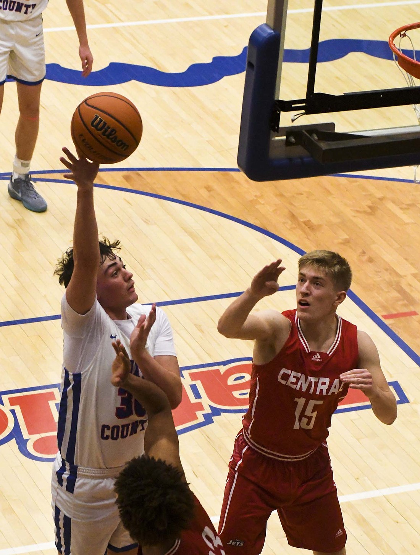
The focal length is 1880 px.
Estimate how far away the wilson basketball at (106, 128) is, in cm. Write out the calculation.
Edge pixels: (106, 92), (106, 164)
Physical size: about 30.3 cm
Apparent size = 164 - 92 = 72 px
Distance = focal length * physical size / apparent size = 1880 * 30.3 / 72 = 791.2 cm
